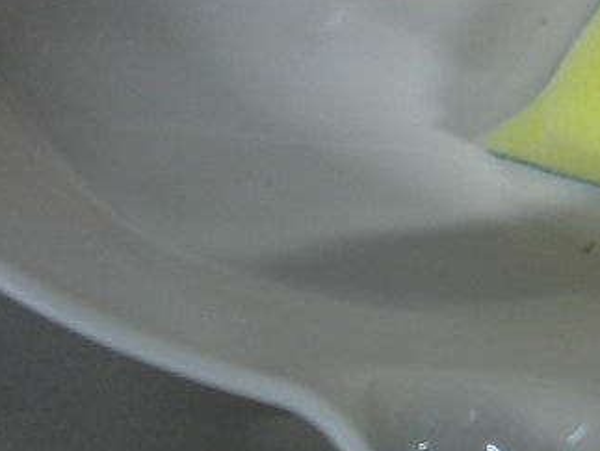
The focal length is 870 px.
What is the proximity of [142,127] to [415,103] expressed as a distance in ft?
0.191

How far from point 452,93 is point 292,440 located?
0.084m

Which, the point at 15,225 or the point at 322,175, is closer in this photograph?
the point at 15,225

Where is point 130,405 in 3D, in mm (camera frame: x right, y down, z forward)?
(-36, 39, 190)

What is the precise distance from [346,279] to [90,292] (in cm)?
5.8

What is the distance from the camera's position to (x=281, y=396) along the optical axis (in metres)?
0.122

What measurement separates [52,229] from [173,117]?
34 millimetres

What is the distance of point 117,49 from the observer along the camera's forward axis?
0.187 metres

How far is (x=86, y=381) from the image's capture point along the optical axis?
189 millimetres

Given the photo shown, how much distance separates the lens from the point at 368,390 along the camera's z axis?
13.2 cm

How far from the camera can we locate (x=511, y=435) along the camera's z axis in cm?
12.5

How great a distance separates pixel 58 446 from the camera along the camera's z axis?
0.189m

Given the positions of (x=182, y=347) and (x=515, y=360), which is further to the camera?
(x=515, y=360)

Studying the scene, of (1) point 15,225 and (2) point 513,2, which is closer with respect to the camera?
(1) point 15,225

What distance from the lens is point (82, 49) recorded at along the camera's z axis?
0.187 metres

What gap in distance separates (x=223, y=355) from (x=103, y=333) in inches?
1.07

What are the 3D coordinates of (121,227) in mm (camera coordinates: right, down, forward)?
(-37, 0, 187)

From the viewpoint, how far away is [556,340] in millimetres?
179

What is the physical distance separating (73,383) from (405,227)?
0.078 metres

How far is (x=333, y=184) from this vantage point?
0.619 ft

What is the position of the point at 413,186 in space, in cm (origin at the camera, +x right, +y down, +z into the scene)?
(2.5, -0.9, 18.9)
